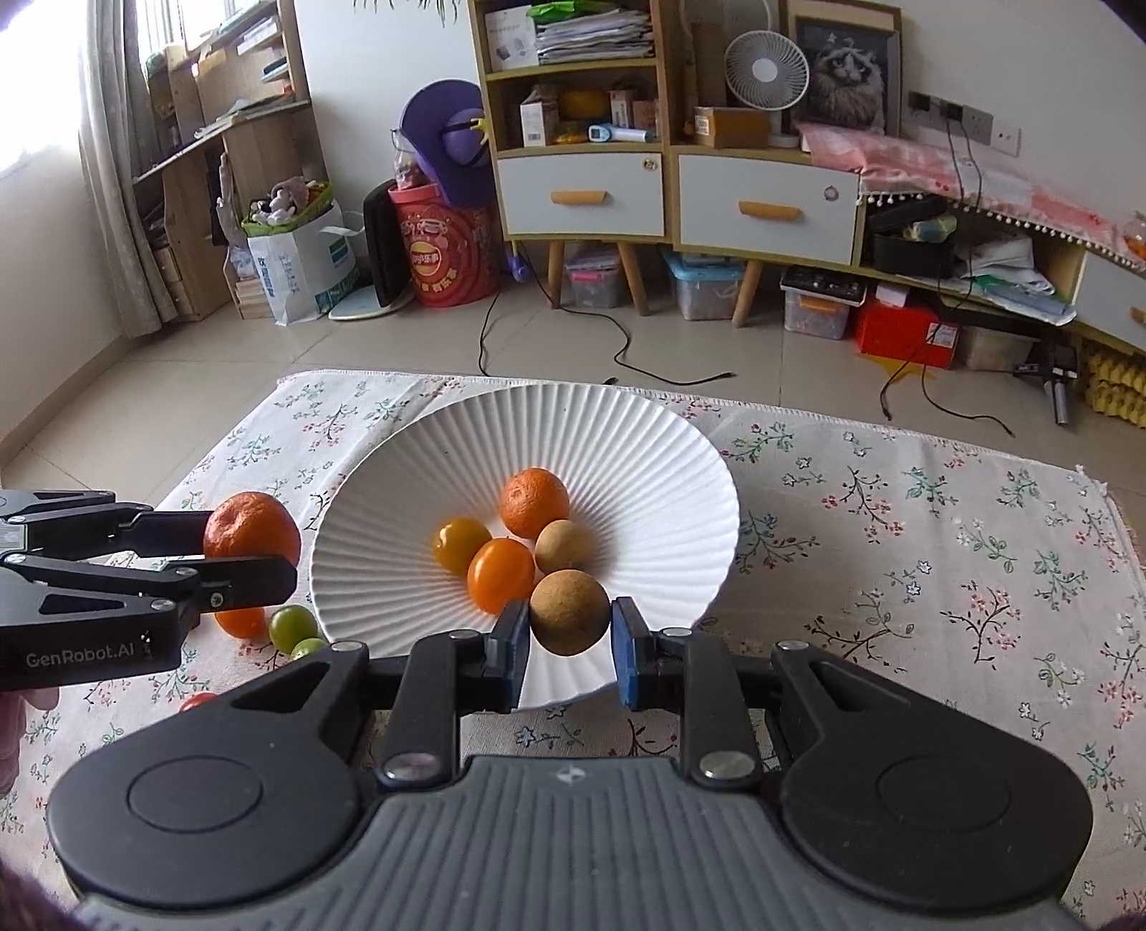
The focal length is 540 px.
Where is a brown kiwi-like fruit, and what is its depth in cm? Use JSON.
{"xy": [571, 602], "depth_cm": 13.4}
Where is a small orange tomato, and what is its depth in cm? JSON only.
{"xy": [499, 576], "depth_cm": 23.7}
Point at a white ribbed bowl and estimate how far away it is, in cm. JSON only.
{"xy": [642, 476], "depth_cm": 28.3}
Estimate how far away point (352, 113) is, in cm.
124.2
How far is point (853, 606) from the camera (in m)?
0.239
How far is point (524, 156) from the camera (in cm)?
97.2
